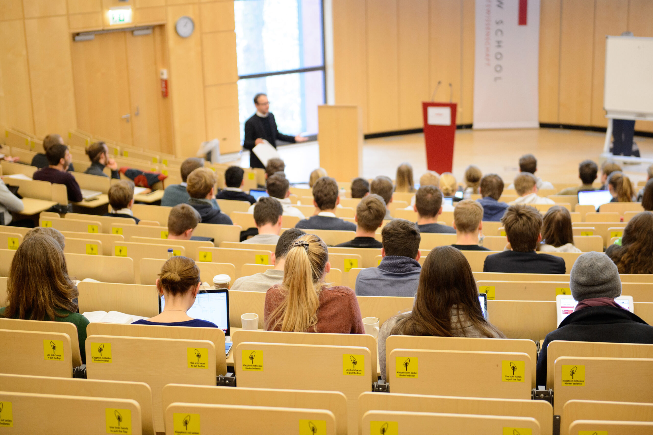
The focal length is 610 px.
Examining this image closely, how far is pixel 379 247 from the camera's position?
443 cm

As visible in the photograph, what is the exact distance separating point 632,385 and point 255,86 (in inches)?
447

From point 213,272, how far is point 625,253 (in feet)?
8.58

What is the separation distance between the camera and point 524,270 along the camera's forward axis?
12.8 feet

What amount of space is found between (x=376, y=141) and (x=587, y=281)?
1160 centimetres

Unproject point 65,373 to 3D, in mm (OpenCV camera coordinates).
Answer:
(-1150, 688, 2691)

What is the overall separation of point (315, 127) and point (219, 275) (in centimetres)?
1073

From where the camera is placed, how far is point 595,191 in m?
6.72

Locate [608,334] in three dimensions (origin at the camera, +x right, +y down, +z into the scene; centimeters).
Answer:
(124, 51, 267)

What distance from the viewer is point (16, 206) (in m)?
5.83

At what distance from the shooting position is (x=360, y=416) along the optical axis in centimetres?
215

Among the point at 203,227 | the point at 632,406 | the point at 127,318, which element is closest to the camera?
the point at 632,406

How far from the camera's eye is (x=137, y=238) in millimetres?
4555

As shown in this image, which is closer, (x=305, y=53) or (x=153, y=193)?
(x=153, y=193)

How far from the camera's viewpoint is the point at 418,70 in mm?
14477

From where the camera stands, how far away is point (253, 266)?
384cm

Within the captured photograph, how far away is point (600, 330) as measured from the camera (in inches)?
106

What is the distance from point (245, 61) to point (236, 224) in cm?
776

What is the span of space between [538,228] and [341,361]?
2040 mm

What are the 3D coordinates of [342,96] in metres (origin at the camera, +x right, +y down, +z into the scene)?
(0.36, -2.74, 13.84)

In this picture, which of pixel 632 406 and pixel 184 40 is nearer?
pixel 632 406

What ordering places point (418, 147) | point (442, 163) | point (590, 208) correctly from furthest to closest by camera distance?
point (418, 147)
point (442, 163)
point (590, 208)

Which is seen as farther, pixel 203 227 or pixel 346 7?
pixel 346 7
